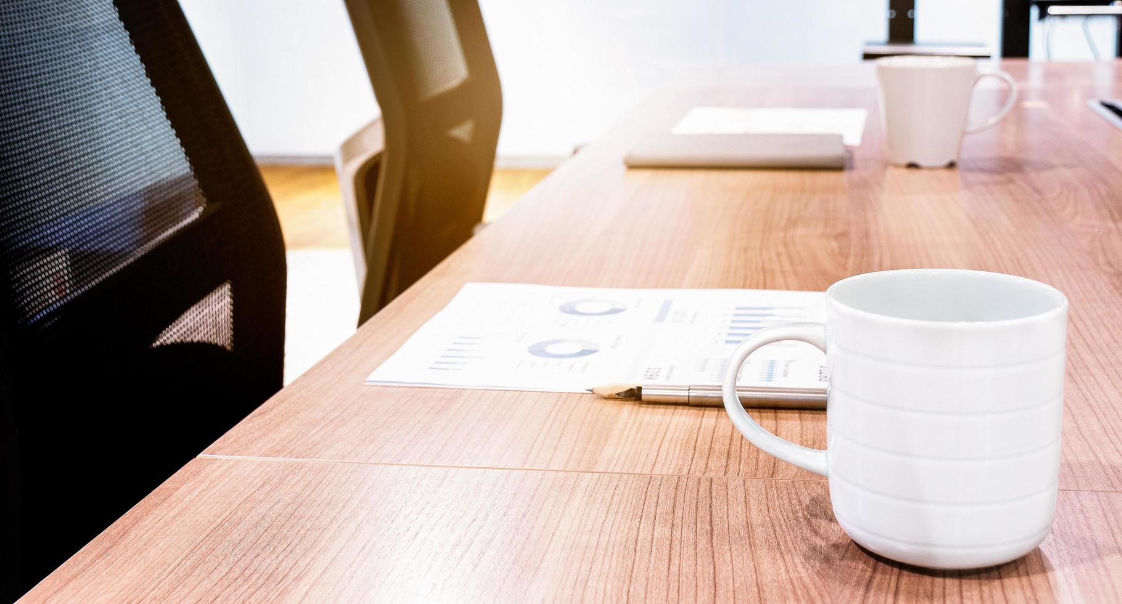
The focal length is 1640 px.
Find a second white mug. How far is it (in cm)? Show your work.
Position in the image: (931, 106)
Edges: (885, 137), (999, 71)
Apparent size = sqrt((999 - 885)^2 + (137 - 71)^2) = 132 px
Physical size: about 9.6 cm
Depth = focal length * physical size / apparent size = 1640 * 9.6 / 132 = 119.3 cm
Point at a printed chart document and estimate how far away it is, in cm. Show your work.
Position in the image: (605, 337)
Edges: (366, 381), (823, 317)
Apparent size = sqrt((823 - 366)^2 + (381 - 317)^2) = 461 px
Physical size: about 24.3 cm
Depth = focal length * physical size / apparent size = 1640 * 24.3 / 461 = 86.4 cm
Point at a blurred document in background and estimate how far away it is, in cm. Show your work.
Position in the image: (773, 122)
Edges: (681, 120), (863, 122)
Apparent size = sqrt((863 - 681)^2 + (122 - 120)^2) = 182 px
Physical size: about 16.4 cm
Depth = focal length * physical size / apparent size = 1640 * 16.4 / 182 = 147.8 cm
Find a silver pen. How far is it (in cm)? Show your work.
Position in the image: (714, 395)
Edges: (588, 391), (823, 400)
Apparent size = sqrt((823 - 588)^2 + (400 - 391)^2) = 235 px
Physical size: about 11.3 cm
Depth = focal length * physical size / apparent size = 1640 * 11.3 / 235 = 78.9 cm
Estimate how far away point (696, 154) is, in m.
1.28
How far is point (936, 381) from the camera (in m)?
0.64
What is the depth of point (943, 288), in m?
0.68
